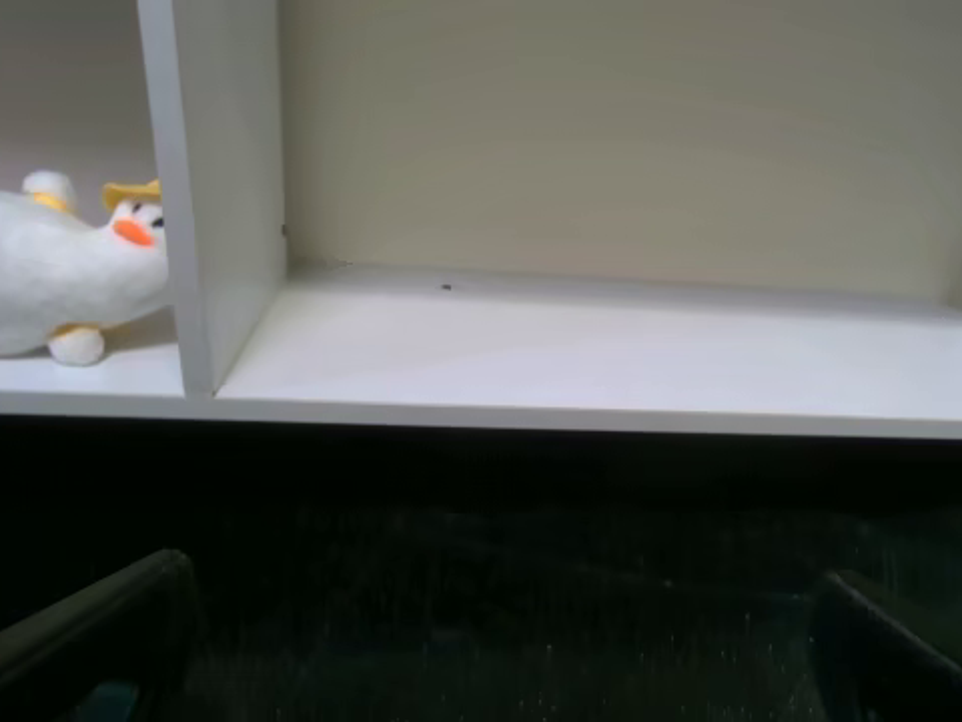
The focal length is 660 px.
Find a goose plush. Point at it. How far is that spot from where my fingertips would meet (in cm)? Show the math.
Where the fingertips would meet: pixel (513, 569), depth: about 9.9 cm
Goose plush: pixel (31, 279), depth: about 28.8 cm
Forward = object depth - fingertip depth = 28.8 - 9.9 = 18.9 cm
Right of the fingertips: about -21.3 cm
Down from the fingertips: about -6.9 cm
Distance = sqrt(forward^2 + right^2 + down^2) = sqrt(18.9^2 + (-21.3)^2 + (-6.9)^2) = 29.3 cm
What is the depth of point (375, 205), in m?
0.466
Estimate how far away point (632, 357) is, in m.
0.382
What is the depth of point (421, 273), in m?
0.478
